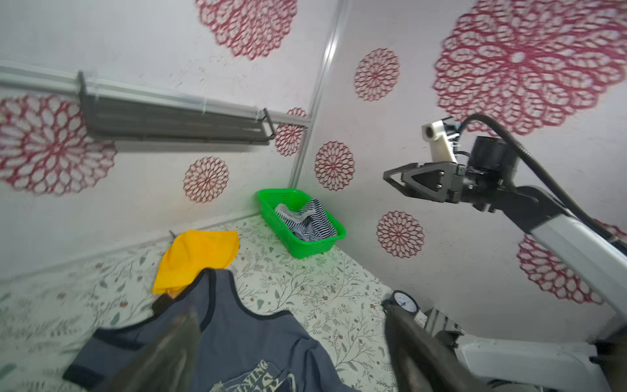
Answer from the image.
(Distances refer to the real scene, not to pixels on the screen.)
Can you estimate how far pixel x=269, y=306 is from pixel x=286, y=296?
Answer:
6.0 cm
Could you check if pixel x=109, y=217 is closer to the camera than 30 cm?
Answer:
No
camera to pixel x=167, y=278 distance pls
Answer:
57.3 cm
What's the distance from my viewpoint to pixel x=295, y=85?
Answer:
80.0 cm
between pixel x=158, y=297 and pixel x=286, y=296 which is further from camera
Answer:
Pixel x=286, y=296
Estimate the distance between the camera and pixel x=168, y=33.
Answer:
49.6 cm
What is the distance between pixel x=167, y=278 and pixel x=168, y=33, measured point to point?
Answer:
55.6 cm
